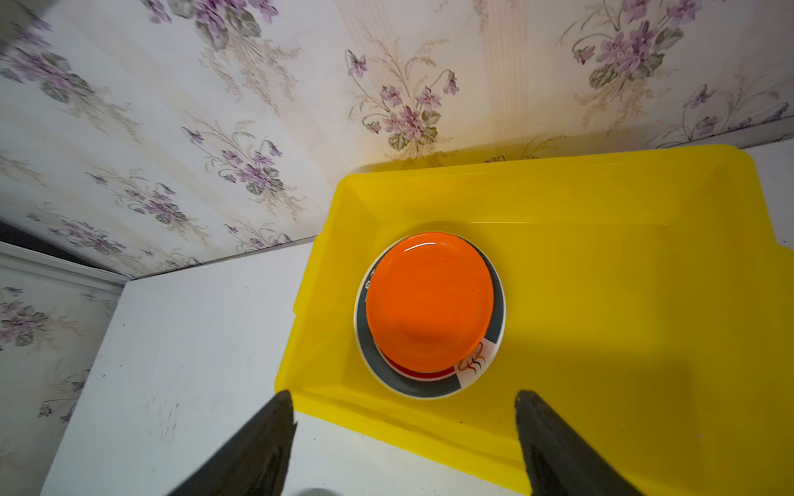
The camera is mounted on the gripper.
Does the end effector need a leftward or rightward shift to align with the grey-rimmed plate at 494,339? Relative to my fingers, the grey-rimmed plate at 494,339 is on my right.
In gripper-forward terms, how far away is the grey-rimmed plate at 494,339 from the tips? Along the gripper's pointing direction, the grey-rimmed plate at 494,339 lies ahead of the fingertips by 148 millimeters.
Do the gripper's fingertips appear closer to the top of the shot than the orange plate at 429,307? No.
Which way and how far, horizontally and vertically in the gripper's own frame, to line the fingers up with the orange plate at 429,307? The alignment correction needed for the orange plate at 429,307 in the end effector's frame is 35 millimeters to the right and 119 millimeters down.
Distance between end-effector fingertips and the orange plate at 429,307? The orange plate at 429,307 sits 234 millimeters from the gripper's fingertips.
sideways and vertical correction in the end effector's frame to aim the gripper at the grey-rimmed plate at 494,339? Aligning the claw with the grey-rimmed plate at 494,339 in the end effector's frame takes 96 millimeters to the right and 117 millimeters down.
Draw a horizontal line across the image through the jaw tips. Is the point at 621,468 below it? Yes.
